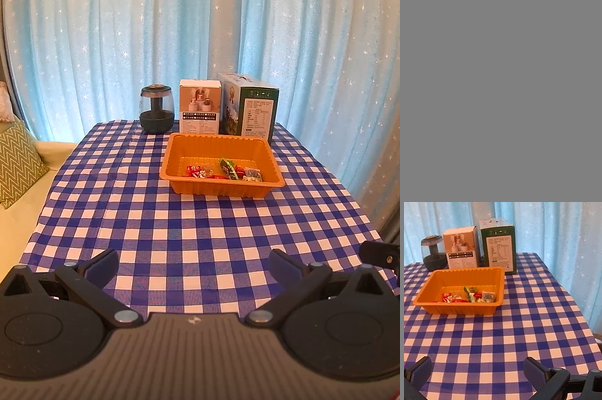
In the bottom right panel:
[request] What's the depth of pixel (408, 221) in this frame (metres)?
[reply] 0.969
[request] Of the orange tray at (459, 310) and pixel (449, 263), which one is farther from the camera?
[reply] pixel (449, 263)
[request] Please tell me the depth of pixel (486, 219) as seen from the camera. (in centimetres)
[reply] 81.9
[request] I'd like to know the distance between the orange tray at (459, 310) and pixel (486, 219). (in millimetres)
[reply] 541
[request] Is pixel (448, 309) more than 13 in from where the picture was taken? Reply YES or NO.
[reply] YES
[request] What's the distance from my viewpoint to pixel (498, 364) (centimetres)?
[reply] 38.2
